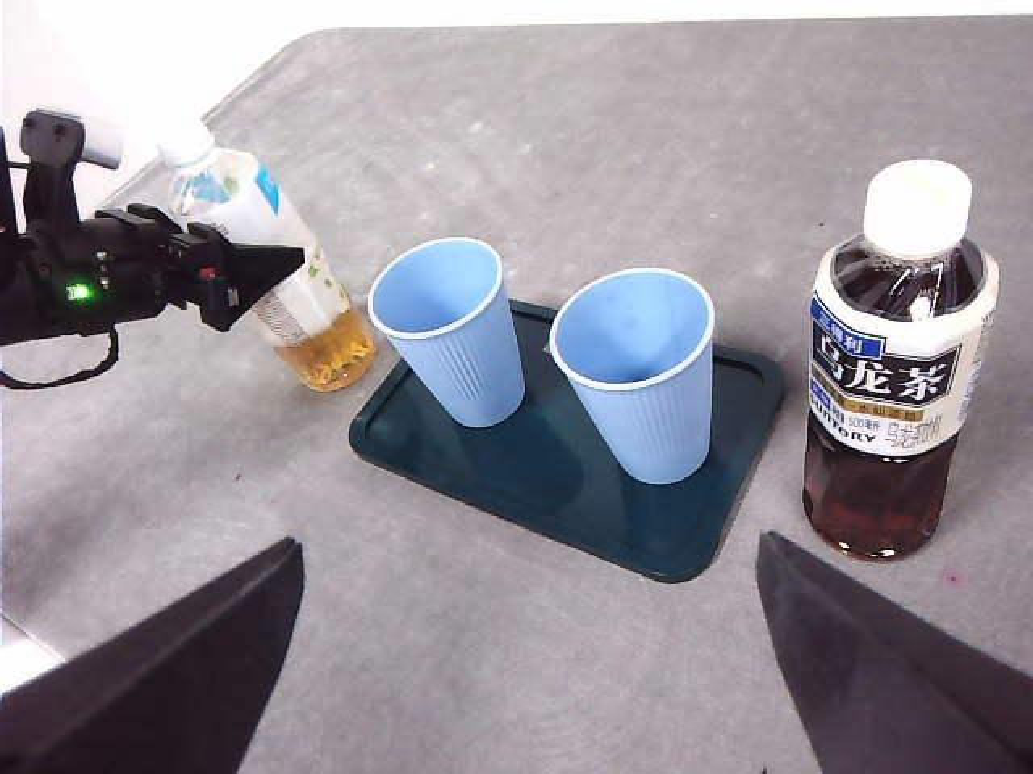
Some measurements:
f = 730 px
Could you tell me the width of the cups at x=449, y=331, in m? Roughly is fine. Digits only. 0.07
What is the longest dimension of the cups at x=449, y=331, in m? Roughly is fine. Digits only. 0.12
